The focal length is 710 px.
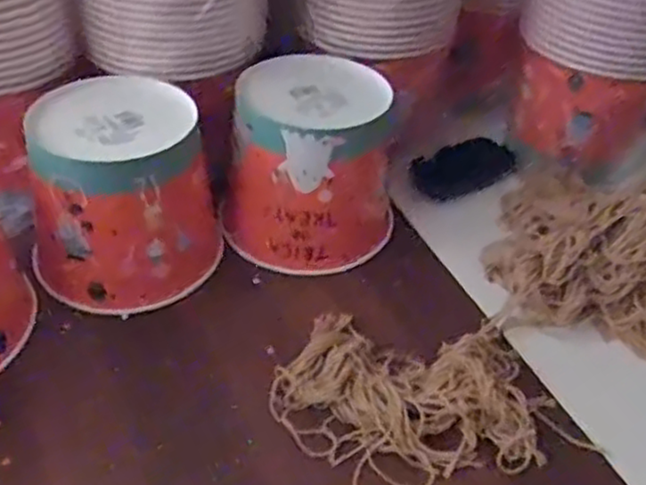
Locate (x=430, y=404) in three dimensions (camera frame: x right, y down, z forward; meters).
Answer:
(0.075, 0.113, 0.507)

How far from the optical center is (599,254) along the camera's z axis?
0.597 meters

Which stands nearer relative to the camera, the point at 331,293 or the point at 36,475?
the point at 36,475

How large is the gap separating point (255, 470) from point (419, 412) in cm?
12.1

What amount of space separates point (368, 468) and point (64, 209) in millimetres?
291

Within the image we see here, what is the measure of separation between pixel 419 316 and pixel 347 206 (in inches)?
4.41

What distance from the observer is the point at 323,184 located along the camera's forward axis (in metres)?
0.589

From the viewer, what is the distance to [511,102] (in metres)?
0.757

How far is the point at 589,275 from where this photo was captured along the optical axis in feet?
1.956

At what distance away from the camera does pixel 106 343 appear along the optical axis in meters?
0.556

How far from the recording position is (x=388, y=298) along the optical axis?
628 mm

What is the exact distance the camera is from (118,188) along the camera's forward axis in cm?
52.2

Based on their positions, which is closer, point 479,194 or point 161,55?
point 161,55

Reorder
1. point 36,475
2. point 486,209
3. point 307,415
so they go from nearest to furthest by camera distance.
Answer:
point 36,475, point 307,415, point 486,209

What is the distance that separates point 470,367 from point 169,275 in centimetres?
24.6

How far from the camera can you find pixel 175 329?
0.572 metres

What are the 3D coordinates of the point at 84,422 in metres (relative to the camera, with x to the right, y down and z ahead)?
(-0.170, 0.128, 0.499)

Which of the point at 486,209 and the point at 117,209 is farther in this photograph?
the point at 486,209

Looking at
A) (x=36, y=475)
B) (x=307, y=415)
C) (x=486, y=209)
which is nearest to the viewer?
(x=36, y=475)

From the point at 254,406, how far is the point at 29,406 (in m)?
0.161

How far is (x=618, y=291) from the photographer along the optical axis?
59.5cm

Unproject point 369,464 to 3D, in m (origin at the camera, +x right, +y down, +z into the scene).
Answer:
(0.031, 0.151, 0.489)

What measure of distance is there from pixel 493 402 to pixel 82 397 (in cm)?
29.6
